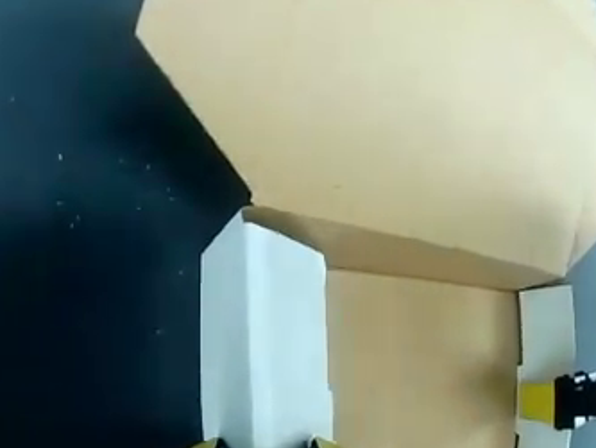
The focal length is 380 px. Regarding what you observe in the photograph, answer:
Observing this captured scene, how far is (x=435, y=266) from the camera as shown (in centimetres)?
15.8

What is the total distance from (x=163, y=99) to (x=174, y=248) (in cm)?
6.1

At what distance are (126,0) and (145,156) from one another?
0.090m

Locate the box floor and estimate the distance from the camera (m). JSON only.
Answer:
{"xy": [421, 387], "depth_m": 0.157}

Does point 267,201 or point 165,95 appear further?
point 165,95

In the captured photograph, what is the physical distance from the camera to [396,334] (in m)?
0.157

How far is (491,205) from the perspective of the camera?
14.3 cm

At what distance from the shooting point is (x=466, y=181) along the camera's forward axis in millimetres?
134

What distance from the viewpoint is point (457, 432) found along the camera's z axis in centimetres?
16.1

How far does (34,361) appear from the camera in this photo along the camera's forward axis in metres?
0.089

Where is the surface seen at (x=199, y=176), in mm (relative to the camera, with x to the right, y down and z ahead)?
(-35, -18, 134)

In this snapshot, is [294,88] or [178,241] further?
[178,241]

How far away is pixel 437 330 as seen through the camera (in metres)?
0.170

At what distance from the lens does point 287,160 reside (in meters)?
0.105

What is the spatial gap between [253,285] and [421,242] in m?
0.068

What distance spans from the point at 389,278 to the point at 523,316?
112 millimetres

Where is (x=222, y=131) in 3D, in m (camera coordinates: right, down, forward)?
(-0.019, -0.025, 0.096)
